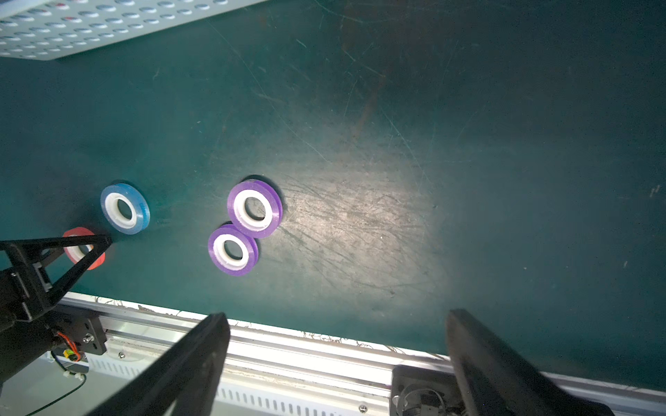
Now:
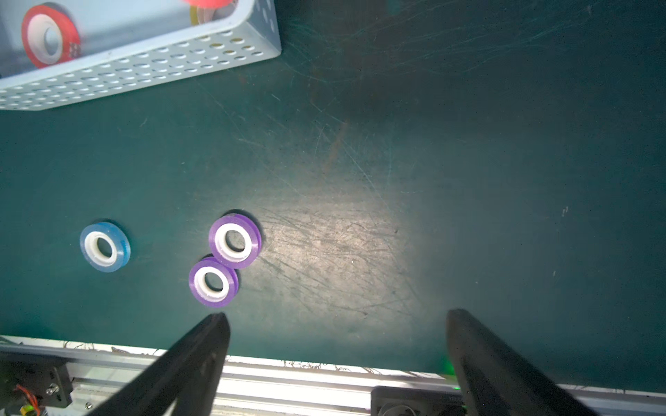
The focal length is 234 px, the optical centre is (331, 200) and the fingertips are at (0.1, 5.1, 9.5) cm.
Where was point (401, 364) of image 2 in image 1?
[427, 346]
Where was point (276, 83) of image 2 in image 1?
[302, 24]
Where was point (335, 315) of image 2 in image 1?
[359, 291]
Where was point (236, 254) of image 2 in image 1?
[256, 223]
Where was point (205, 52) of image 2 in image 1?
out of view
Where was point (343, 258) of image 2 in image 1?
[371, 233]
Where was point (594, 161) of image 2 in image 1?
out of view
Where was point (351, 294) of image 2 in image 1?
[377, 271]
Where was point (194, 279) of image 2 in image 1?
[214, 246]
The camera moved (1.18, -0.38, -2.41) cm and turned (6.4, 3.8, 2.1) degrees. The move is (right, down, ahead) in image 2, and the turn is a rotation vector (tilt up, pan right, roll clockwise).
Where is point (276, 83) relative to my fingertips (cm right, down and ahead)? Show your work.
Match in image 1: (302, 24)
Lens distortion: small
Corrected for the turn = (302, 24) rotated by (-6.4, -3.8, -2.1) degrees = (283, 62)
Parallax in y = 62 - 83 = -21 px
Pixels from centre = 62 - 200 = -138 px
Depth = (focal length × move down - pixels from centre × move ahead) / parallax = (234 × (-0.38) - (-138) × (-2.41)) / (-21) = (-88.92 - 332.58) / (-21) = -421.5 / (-21) = 20.1 cm
Right of the camera ≈ -4.8 cm
Down from the camera ≈ -9.4 cm
Offset = (right, down, depth) - fingertips = (-4.8, -9.4, 20.1) - (0.1, 5.1, 9.5) = (-4.9, -14.5, 10.6) cm
Would the fingertips close on that exact spot? no
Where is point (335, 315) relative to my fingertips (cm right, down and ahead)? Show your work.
Match in image 1: (359, 291)
Lens distortion: small
Corrected for the turn = (359, 291) rotated by (-6.4, -3.8, -2.1) degrees = (348, 321)
Parallax in x = 348 - 335 = 13 px
Pixels from centre = 348 - 331 = 17 px
Depth = (focal length × move right - pixels from centre × move ahead) / parallax = (234 × 1.18 - 17 × (-2.41)) / 13 = (276.12 - (-40.97)) / 13 = 317.09 / 13 = 24.4 cm
Right of the camera ≈ 0.4 cm
Down from the camera ≈ 11.2 cm
Offset = (right, down, depth) - fingertips = (0.4, 11.2, 24.4) - (0.1, 5.1, 9.5) = (0.3, 6.1, 14.9) cm
Would the fingertips close on that exact spot? no
